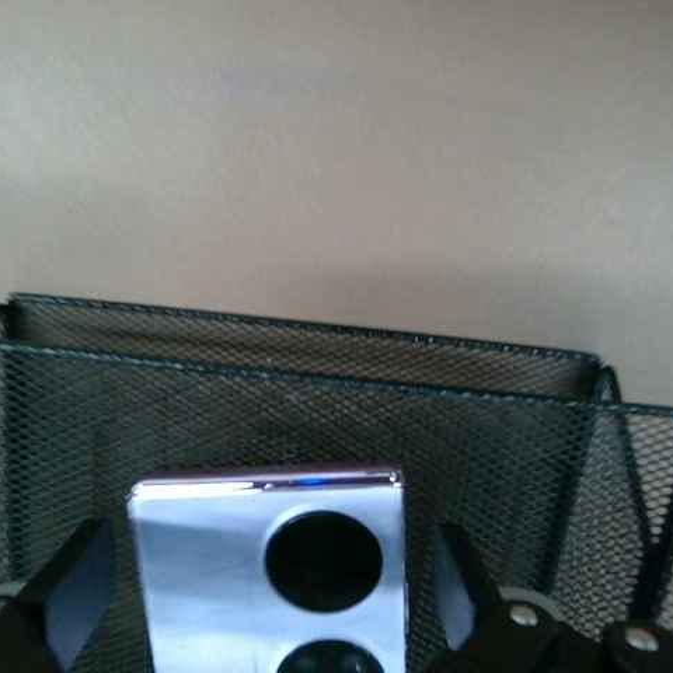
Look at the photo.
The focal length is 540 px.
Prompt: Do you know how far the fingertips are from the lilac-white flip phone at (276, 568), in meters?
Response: Looks like 0.018 m.

